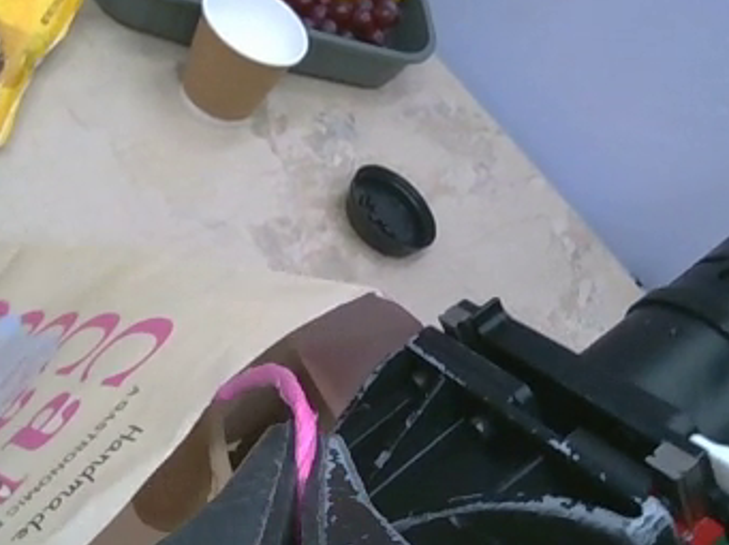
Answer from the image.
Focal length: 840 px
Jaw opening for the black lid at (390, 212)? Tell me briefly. Close to 9.0 centimetres.
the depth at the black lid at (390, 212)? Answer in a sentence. Its depth is about 74.9 centimetres.
